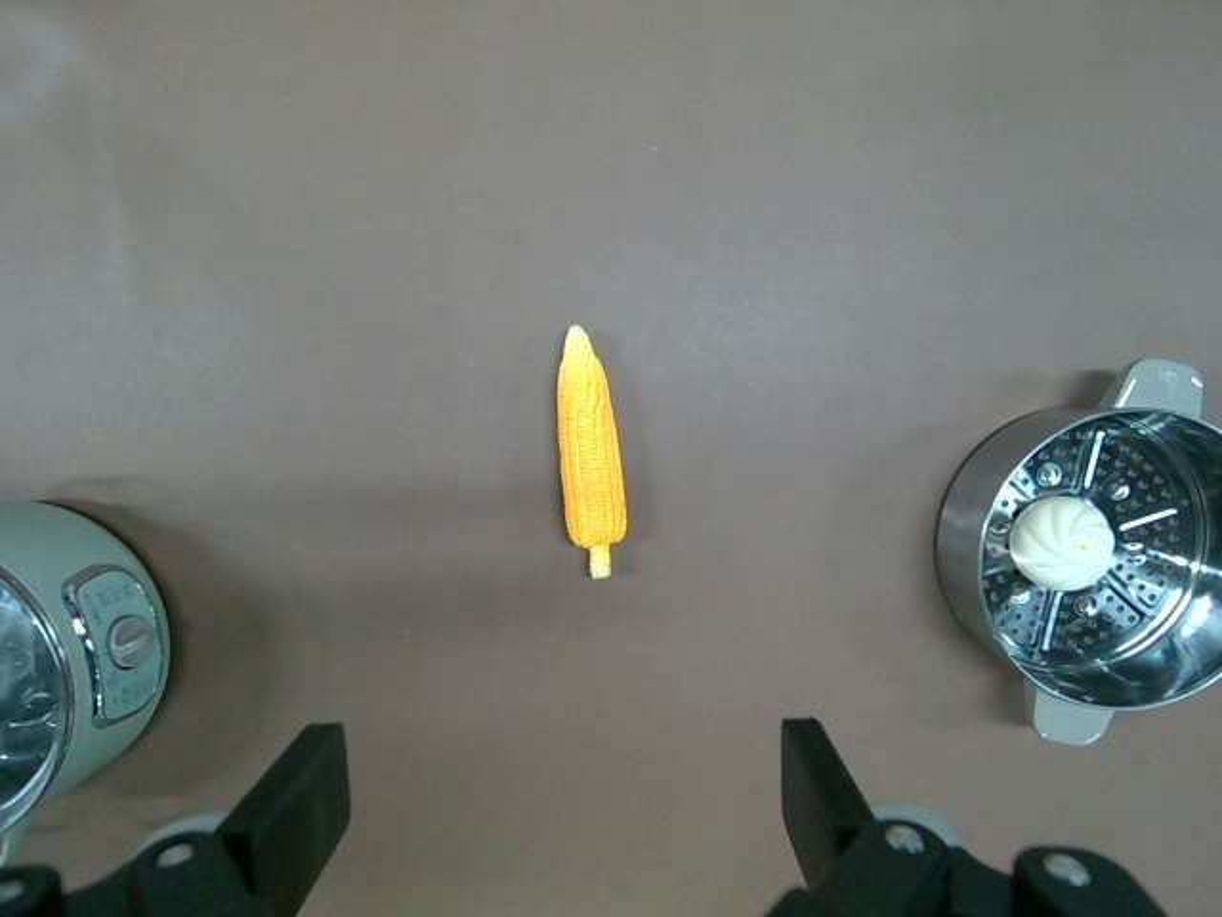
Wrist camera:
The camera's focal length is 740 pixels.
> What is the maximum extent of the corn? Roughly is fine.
It comes to about 0.21 meters.
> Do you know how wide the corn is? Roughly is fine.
Just about 0.05 meters.
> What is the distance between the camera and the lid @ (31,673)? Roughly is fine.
Roughly 0.62 meters from the viewpoint.
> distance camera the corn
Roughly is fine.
The depth is 0.59 meters.
